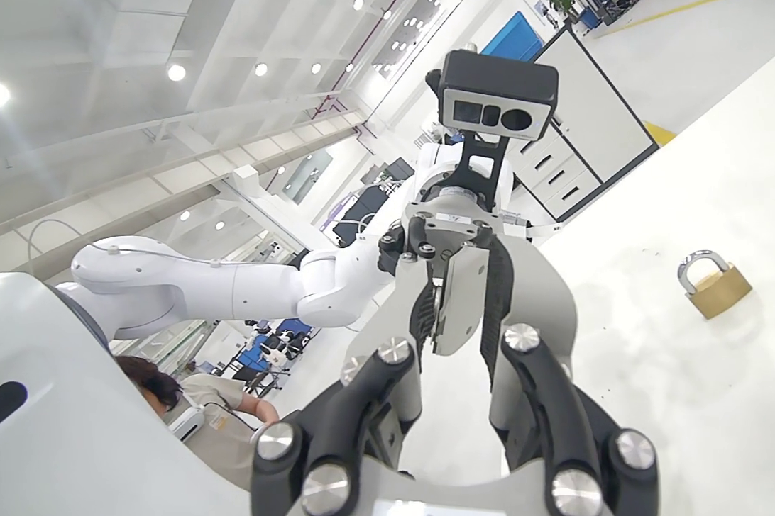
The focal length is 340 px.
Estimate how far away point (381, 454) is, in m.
0.08
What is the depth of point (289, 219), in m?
4.95
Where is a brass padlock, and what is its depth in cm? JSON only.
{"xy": [717, 293], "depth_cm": 27.6}
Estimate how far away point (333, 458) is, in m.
0.06
